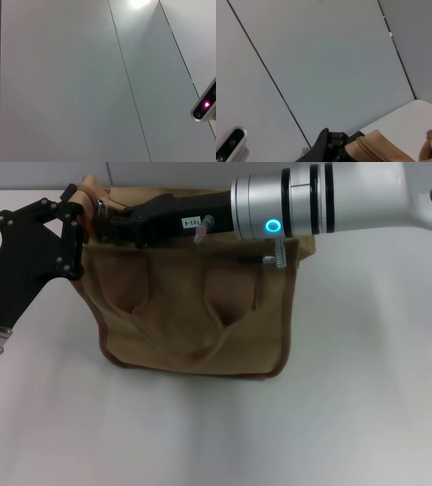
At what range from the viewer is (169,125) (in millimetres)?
687

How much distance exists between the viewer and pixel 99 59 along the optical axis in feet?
2.119

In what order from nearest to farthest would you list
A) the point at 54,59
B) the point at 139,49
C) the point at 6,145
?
1. the point at 6,145
2. the point at 54,59
3. the point at 139,49

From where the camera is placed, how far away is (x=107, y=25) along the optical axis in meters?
0.735

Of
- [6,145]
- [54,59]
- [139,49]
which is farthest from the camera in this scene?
[139,49]

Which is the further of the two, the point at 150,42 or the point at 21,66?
the point at 150,42

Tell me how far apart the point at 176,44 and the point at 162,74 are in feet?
0.722

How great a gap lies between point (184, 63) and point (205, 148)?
1.133 ft

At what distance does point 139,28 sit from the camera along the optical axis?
0.829 metres

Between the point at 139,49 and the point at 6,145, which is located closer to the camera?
the point at 6,145

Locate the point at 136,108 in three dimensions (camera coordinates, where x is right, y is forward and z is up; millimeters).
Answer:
(96, 643, -82)

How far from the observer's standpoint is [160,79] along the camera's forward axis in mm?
763

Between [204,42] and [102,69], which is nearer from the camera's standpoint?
[102,69]

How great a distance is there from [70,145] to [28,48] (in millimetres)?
272

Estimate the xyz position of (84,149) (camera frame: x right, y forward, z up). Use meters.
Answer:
(-0.051, 0.501, -0.164)

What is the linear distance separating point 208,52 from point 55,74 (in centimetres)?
62.7

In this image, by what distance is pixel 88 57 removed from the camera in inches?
24.71

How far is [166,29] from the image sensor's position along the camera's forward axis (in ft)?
3.076

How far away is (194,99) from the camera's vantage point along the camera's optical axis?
2.712 feet

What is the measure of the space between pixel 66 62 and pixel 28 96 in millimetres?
148

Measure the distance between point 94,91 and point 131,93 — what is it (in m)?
0.137

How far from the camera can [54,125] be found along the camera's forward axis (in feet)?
1.601

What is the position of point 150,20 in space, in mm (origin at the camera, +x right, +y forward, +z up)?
(195, 898, 266)
